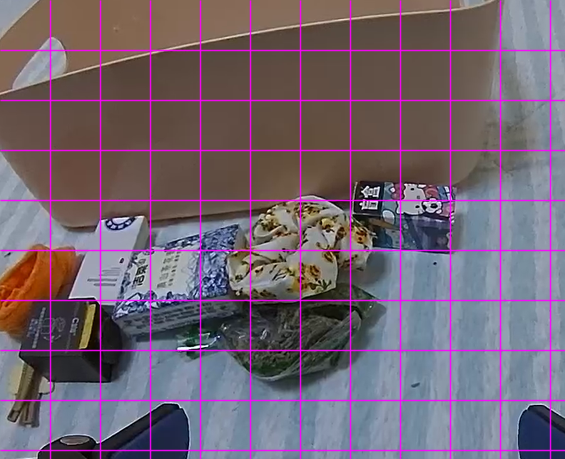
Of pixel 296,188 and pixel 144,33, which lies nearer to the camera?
Pixel 296,188.
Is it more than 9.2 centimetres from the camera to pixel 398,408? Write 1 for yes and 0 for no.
1
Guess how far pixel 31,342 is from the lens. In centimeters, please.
Approximately 24.0 centimetres.
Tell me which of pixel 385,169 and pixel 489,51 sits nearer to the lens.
Pixel 489,51.
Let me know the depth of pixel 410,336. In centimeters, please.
Approximately 23.6 centimetres.
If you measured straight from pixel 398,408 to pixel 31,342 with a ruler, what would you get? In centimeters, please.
Approximately 17.8 centimetres.
